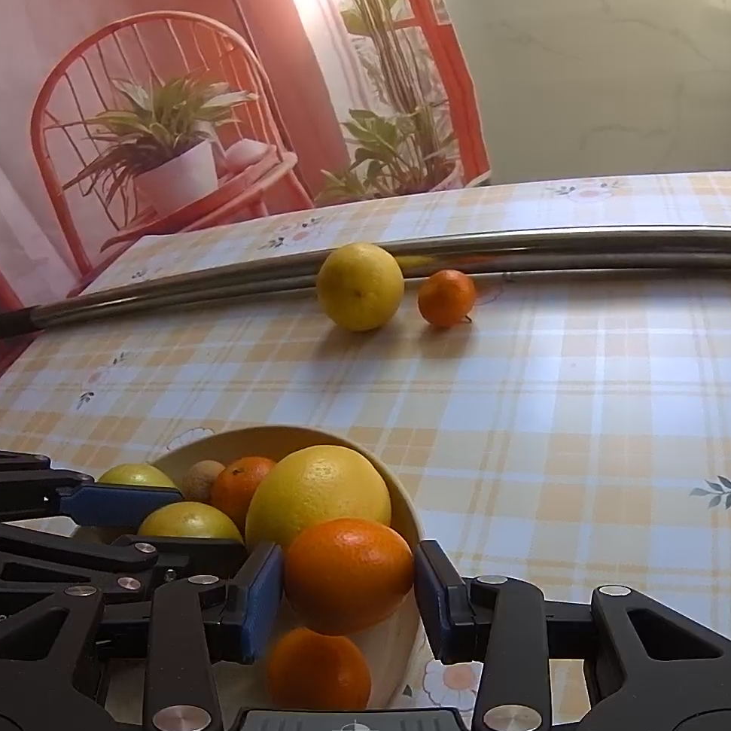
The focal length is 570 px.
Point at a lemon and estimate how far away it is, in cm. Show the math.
Location: (359, 282)
Edges: (316, 287), (403, 287)
Size in pixels = 403 - 316 = 87 px
Actual size ≈ 5.4 cm
Depth = focal length · actual size / size in pixels = 570 · 5.4 / 87 = 35.4 cm
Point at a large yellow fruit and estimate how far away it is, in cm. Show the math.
Location: (321, 482)
Edges: (248, 509), (382, 477)
Size in pixels = √((382 - 248)² + (509 - 477)²) = 138 px
Actual size ≈ 5.3 cm
Depth = focal length · actual size / size in pixels = 570 · 5.3 / 138 = 21.9 cm
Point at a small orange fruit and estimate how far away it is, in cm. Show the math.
Location: (447, 296)
Edges: (447, 269), (447, 327)
Size in pixels = 327 - 269 = 58 px
Actual size ≈ 3.5 cm
Depth = focal length · actual size / size in pixels = 570 · 3.5 / 58 = 34.4 cm
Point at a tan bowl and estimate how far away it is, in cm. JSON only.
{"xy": [388, 642], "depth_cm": 18.6}
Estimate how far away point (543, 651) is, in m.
0.072
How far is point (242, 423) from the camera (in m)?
0.337
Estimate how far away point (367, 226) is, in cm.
48.5
